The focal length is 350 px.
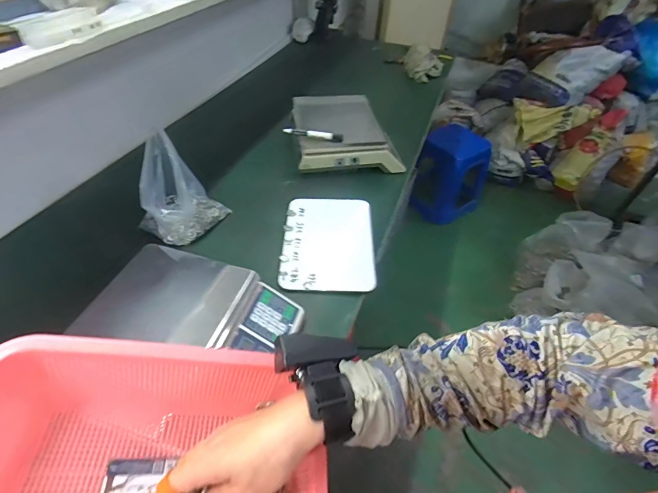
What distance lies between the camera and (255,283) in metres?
0.636

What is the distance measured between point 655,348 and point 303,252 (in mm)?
636

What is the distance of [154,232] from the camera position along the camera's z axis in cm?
80.1

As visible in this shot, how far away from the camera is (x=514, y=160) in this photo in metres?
2.478

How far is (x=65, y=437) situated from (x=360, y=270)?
562 millimetres

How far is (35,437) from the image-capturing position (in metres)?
0.298

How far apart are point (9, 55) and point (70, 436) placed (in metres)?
0.453

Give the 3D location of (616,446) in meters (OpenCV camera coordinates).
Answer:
(0.199, 0.139, 0.245)

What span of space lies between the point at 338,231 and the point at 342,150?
0.855ft

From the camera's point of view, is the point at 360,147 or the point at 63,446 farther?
the point at 360,147

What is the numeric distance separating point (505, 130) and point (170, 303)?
8.461 ft

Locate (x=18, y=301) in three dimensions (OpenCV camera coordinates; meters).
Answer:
(-0.825, 0.146, 0.936)

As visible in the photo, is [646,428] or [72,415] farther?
[72,415]

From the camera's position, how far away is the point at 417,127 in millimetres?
1706

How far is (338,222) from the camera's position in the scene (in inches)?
34.55

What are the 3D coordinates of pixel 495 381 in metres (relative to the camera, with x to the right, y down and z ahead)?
(0.131, 0.107, 0.277)

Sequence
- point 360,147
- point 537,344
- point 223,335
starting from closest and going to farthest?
point 537,344 < point 223,335 < point 360,147

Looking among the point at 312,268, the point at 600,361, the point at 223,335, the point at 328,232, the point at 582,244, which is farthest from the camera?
the point at 582,244

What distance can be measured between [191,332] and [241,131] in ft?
3.694

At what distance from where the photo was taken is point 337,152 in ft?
3.219

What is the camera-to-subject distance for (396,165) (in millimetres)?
1029

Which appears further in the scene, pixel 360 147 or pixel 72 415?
pixel 360 147

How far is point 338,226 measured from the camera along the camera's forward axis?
867mm
